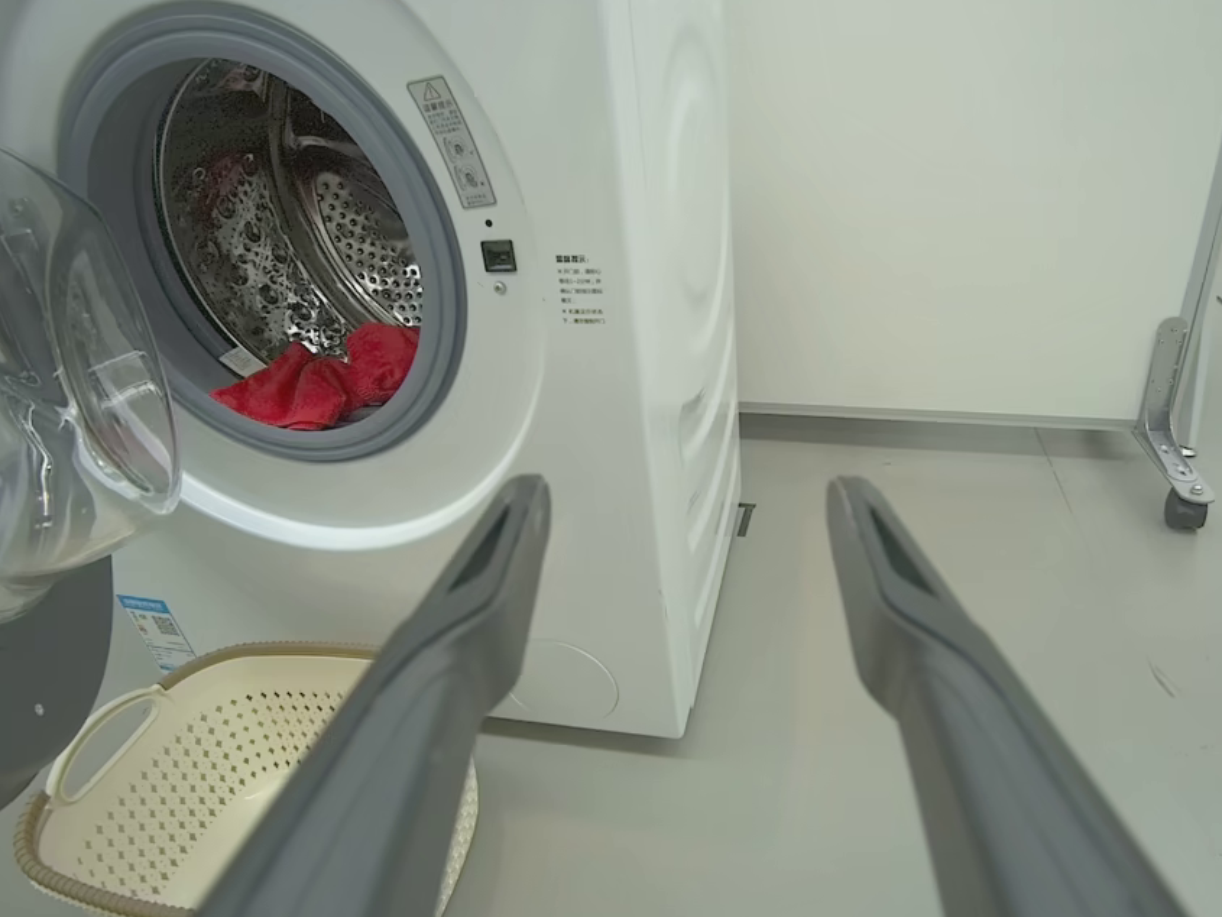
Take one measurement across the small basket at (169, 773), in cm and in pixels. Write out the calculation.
Actual size ≈ 22.9 cm
Edge pixels: (77, 905), (260, 645)
Apparent size = sqrt((260 - 77)^2 + (905 - 645)^2) = 318 px
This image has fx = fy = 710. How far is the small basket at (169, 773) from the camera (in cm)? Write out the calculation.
Distance = focal length * actual size / apparent size = 710 * 22.9 / 318 = 51.1 cm
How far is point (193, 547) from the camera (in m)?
0.65
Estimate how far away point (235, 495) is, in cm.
61.8
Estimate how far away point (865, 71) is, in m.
0.85
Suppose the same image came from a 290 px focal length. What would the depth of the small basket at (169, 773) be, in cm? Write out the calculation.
Distance = focal length * actual size / apparent size = 290 * 22.9 / 318 = 20.9 cm
